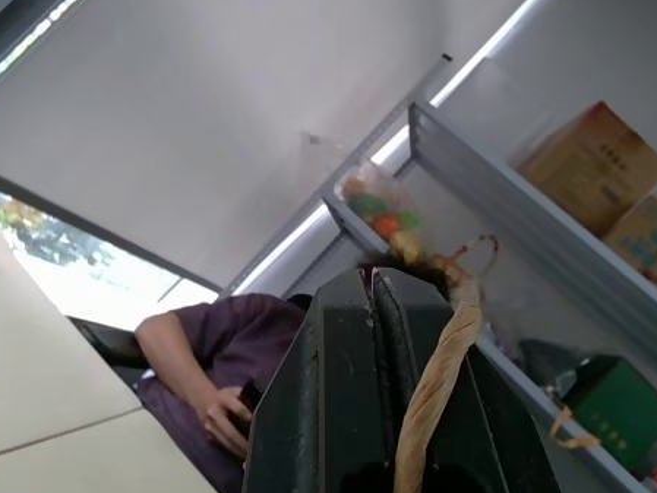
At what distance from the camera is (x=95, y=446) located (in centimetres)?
49.4

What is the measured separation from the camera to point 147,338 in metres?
1.073

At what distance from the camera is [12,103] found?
899 millimetres

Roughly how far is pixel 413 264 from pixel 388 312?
145.1 centimetres

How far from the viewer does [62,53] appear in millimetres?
909

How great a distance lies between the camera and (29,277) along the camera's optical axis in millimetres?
649

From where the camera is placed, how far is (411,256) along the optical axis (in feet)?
5.027

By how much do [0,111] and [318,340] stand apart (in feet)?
3.264

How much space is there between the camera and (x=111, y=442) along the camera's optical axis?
0.521m

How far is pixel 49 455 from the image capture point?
430mm

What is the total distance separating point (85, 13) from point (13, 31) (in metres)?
0.112

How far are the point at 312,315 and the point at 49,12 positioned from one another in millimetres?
967

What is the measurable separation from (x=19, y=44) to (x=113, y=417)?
24.48 inches

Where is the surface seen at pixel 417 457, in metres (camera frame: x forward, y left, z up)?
(0.059, -0.009, -0.022)

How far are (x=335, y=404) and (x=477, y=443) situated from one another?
0.051 ft

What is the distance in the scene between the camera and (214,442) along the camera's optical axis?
37.24 inches

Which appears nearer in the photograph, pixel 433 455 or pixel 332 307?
pixel 433 455

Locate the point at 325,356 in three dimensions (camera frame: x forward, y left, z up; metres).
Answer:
(0.069, 0.000, -0.013)

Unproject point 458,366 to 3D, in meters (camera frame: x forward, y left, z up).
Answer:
(0.068, -0.015, -0.014)
